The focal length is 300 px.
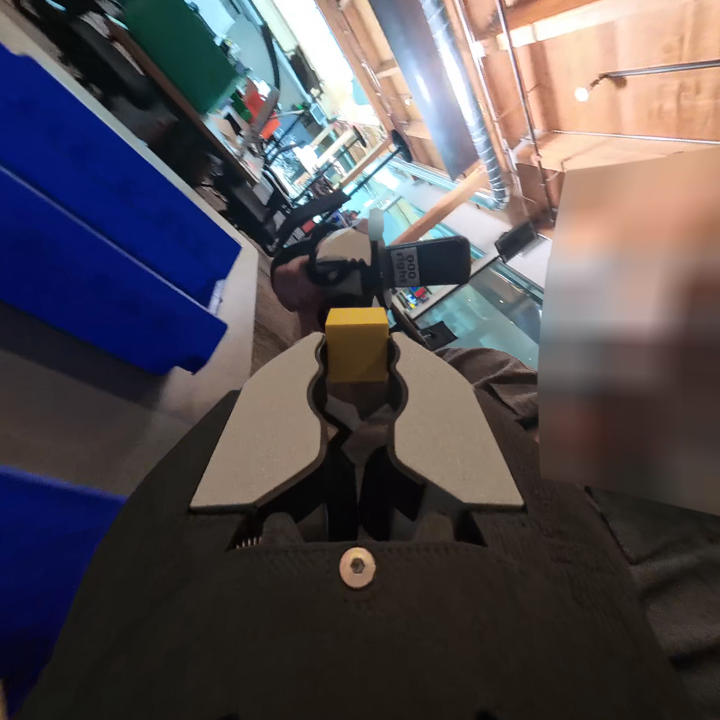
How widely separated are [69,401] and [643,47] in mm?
3959

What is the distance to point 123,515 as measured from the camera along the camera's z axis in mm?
61

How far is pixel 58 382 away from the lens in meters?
0.233

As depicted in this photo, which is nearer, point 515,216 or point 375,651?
point 375,651

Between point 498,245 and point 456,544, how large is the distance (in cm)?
283.7

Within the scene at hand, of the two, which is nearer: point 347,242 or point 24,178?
point 347,242

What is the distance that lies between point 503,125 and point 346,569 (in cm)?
505.2

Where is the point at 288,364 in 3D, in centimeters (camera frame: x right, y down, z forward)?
(-2.5, 0.2, 10.5)

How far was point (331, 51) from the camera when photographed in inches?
195.06

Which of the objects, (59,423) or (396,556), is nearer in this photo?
(396,556)

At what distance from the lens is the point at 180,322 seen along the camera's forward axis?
0.272 metres

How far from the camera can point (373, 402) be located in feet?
1.506

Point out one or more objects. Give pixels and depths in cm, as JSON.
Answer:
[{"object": "yellow cube", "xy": [356, 352], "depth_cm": 12.2}, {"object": "blue bin wall", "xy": [94, 238], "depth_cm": 21.4}]

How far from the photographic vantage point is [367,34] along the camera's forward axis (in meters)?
4.695

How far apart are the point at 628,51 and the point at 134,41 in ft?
11.340

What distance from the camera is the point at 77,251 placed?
0.218m

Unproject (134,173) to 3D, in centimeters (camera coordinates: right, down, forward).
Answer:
(-26.4, -21.8, 35.3)

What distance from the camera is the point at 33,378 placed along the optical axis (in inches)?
8.69
